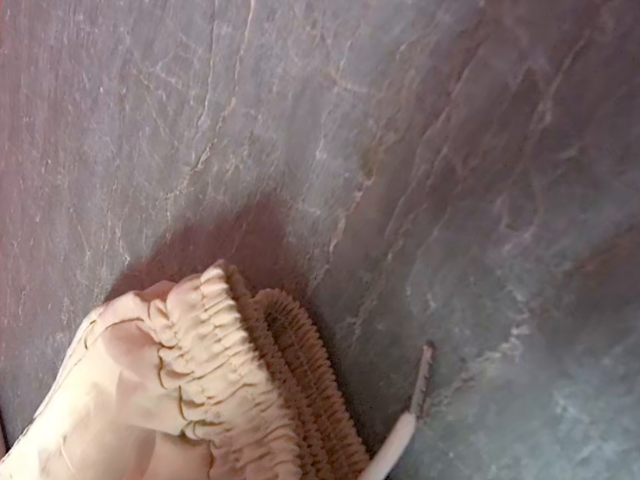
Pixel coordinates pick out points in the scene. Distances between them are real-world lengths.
- the point at <501, 308> to the point at <322, 75> straight line: 8.9 cm
- measured distance the point at <376, 469> to the point at <246, 43>: 14.9 cm
- the point at <322, 75> z-depth: 17.7 cm
- sensor-to-point at <376, 469> distance: 15.3 cm
- the point at <356, 364> distance from lens: 17.3 cm
- closer: the point at <623, 280> or the point at <245, 99>: the point at <623, 280>
- the point at <245, 99> → the point at <356, 364> length: 10.4 cm
